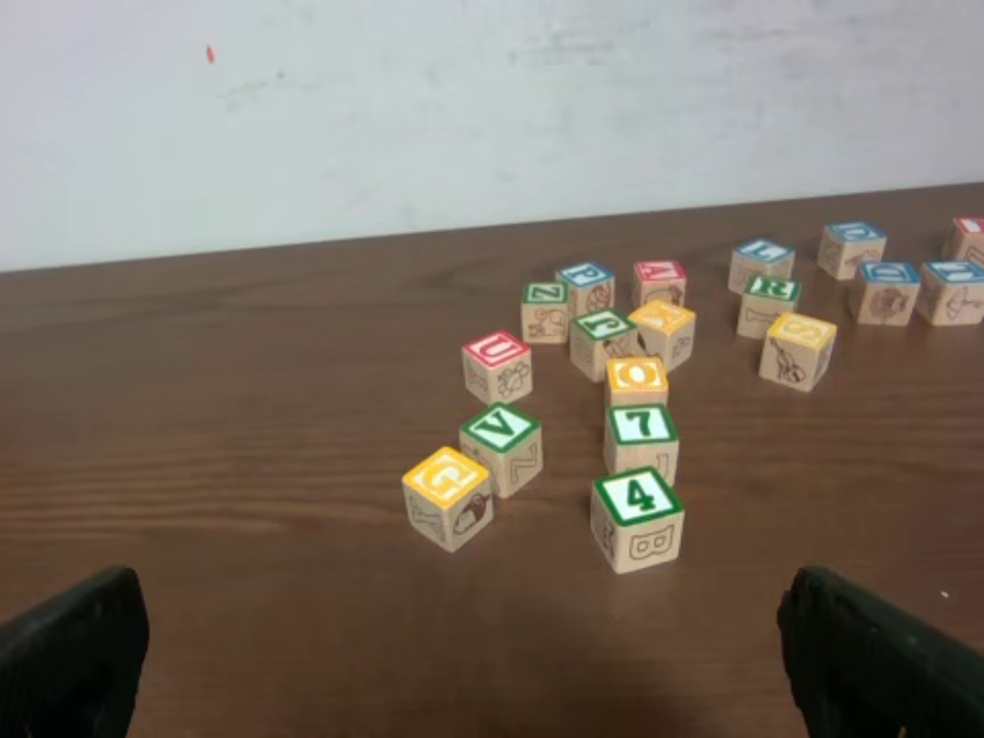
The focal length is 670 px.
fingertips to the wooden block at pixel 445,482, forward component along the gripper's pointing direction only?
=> Measured along the approach axis, the fingertips are short of the wooden block at pixel 445,482 by 177 millimeters.
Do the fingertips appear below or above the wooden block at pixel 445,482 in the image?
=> The fingertips appear below the wooden block at pixel 445,482 in the image.
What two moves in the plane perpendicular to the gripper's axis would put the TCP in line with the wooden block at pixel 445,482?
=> The alignment correction needed for the wooden block at pixel 445,482 in the tool frame is 5 millimeters to the left and 106 millimeters down.
